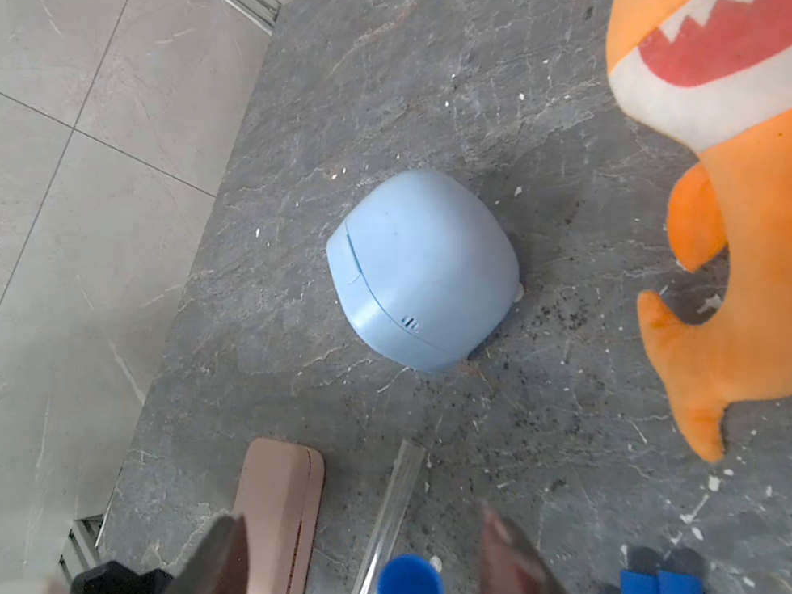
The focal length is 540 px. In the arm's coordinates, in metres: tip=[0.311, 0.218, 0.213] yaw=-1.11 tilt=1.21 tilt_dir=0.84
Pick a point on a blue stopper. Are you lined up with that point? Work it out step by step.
Blue stopper: at (410, 591)
Going straight down, the gripper lands at: (733, 587)
Gap right in the picture ~ -0.023 m
Gap up in the picture ~ -0.005 m
Picture right, in the arm's axes = (cos(yaw), sin(yaw)) = (cos(-1.11), sin(-1.11)) = (0.445, -0.896)
Picture up, in the arm's axes = (-sin(yaw), cos(yaw)) = (0.896, 0.445)
Move = gap right * picture right + gap up * picture up = -0.023 * (0.445, -0.896) + (-0.005) * (0.896, 0.445) = (-0.015, 0.018) m
Goal = tip + move = (0.311, 0.218) + (-0.015, 0.018) = (0.296, 0.236) m
Length of the move = sqrt((-0.015)**2 + 0.018**2) = 0.023 m
Lined up (within 0.02 m)? 0.023 >= 0.02, so no
